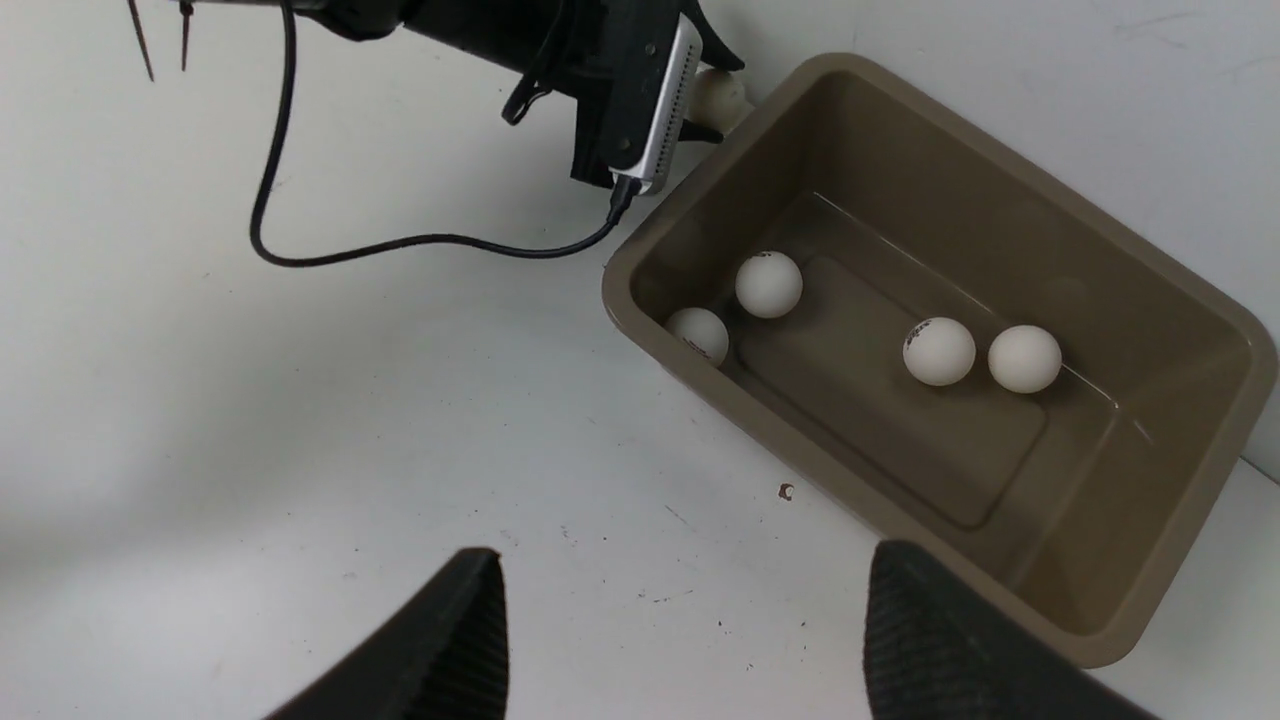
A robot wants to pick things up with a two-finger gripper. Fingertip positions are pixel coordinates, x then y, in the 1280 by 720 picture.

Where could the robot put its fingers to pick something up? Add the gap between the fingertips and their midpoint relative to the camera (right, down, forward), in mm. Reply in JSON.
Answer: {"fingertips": [[889, 331], [969, 396]], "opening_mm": 61, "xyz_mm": [164, -8, 552]}

